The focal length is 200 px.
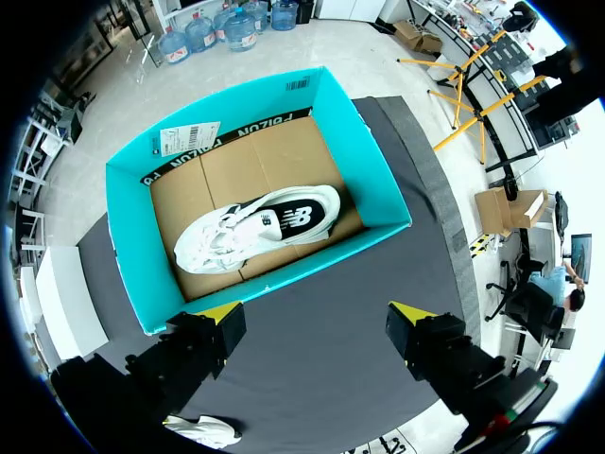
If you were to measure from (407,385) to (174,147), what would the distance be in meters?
0.786

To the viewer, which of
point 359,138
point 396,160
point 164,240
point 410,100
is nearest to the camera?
point 359,138

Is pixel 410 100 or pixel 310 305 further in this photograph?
pixel 410 100

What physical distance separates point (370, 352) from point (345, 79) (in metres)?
1.779

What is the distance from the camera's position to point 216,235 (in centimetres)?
26.4

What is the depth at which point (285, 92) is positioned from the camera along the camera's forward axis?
0.889 ft

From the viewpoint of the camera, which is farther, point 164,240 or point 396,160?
point 396,160

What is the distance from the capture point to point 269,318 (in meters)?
0.351

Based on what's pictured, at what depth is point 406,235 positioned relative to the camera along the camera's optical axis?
40.8cm

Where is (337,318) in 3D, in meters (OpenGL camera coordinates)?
(0.041, -0.172, -0.372)

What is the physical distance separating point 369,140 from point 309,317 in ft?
1.070

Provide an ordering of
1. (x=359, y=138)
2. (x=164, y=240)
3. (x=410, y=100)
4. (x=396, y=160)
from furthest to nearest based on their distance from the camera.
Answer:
1. (x=410, y=100)
2. (x=396, y=160)
3. (x=164, y=240)
4. (x=359, y=138)

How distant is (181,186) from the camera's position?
329mm

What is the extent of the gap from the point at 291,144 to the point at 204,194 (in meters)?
0.200

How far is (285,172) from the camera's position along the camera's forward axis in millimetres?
368

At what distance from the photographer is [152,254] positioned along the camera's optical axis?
0.265 meters

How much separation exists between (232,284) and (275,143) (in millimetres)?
288

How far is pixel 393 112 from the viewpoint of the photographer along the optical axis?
430mm

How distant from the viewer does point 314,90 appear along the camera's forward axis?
0.950ft

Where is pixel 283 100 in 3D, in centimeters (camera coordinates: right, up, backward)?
(-6.0, 23.4, -29.2)

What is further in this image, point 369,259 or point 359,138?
point 369,259

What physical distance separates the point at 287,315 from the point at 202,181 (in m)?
0.313

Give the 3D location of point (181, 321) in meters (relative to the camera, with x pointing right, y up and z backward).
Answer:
(-0.057, -0.037, -0.063)
